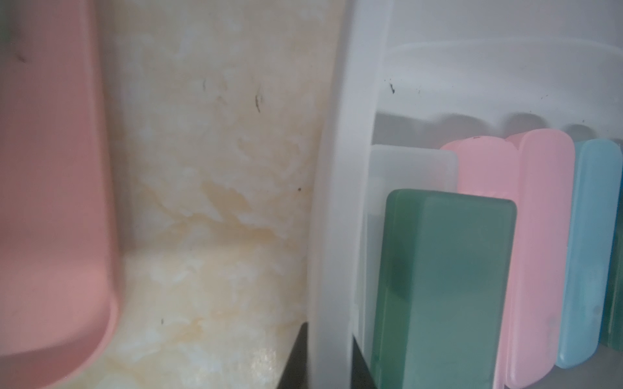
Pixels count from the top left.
Can you tell how far the point at (527,233) is from the camera?
a. 6.1 inches
b. 2.4 inches
c. 3.8 inches

a

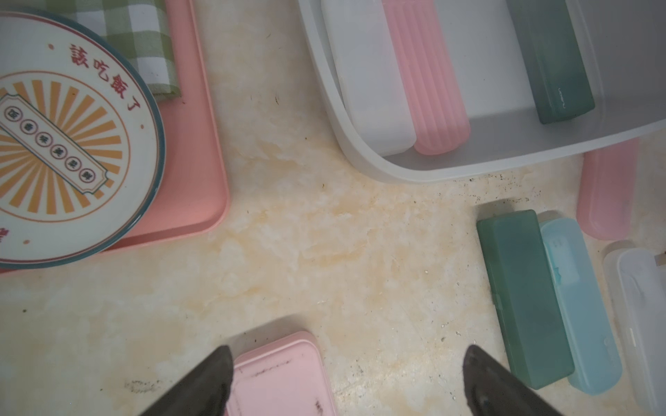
Can you tell how far the point at (616,103) is from the camera?
a. 18.8 inches
b. 12.4 inches

b

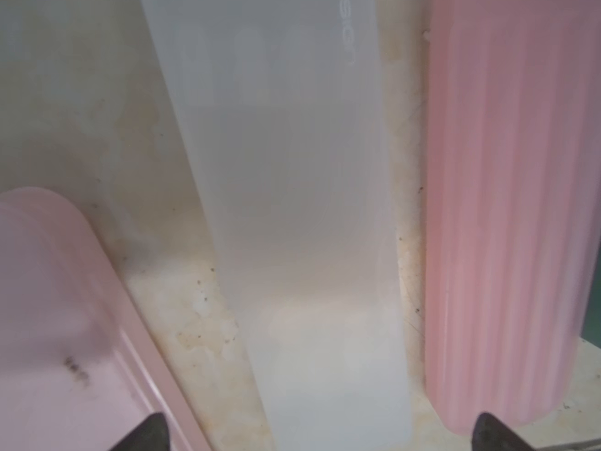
Can you tell how far the point at (23,427) is from the camera?
a. 8.6 inches
b. 4.7 inches

b

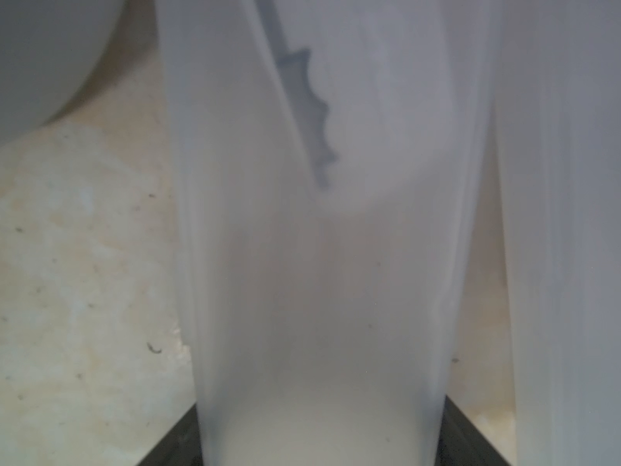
Can you tell how far the point at (565,276) is from the camera?
a. 6.8 inches
b. 3.3 inches

b

